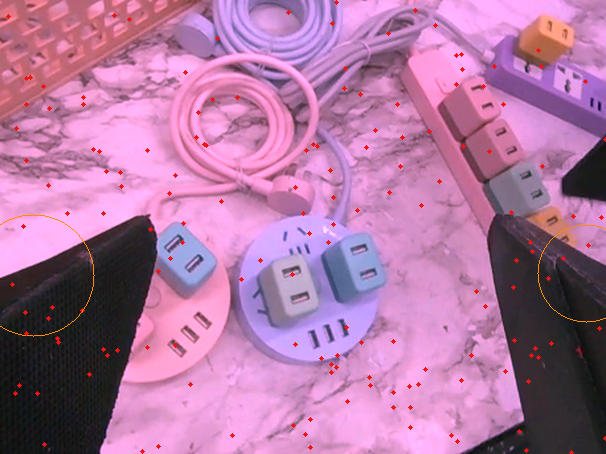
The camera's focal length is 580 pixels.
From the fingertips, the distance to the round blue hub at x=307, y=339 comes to 28.3 centimeters.
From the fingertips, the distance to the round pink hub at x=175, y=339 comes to 27.5 centimeters.
